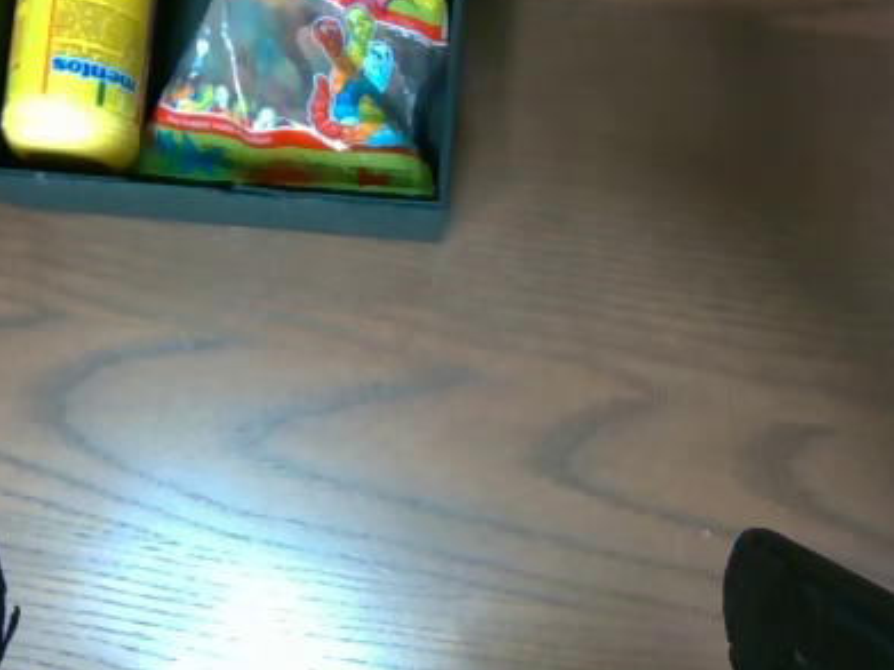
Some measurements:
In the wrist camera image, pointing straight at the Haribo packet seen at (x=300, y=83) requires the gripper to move up.
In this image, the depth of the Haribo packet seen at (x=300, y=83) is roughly 31 centimetres.
